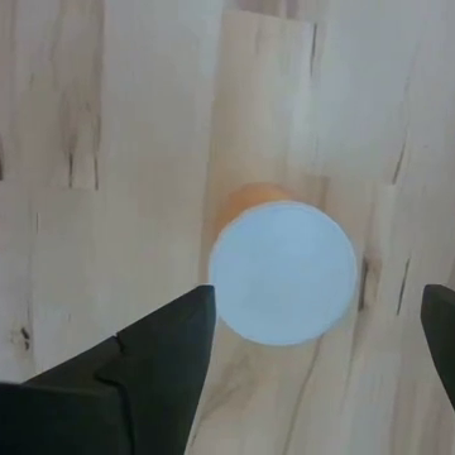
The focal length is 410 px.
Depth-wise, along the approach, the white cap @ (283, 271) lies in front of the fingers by 0.013 metres.
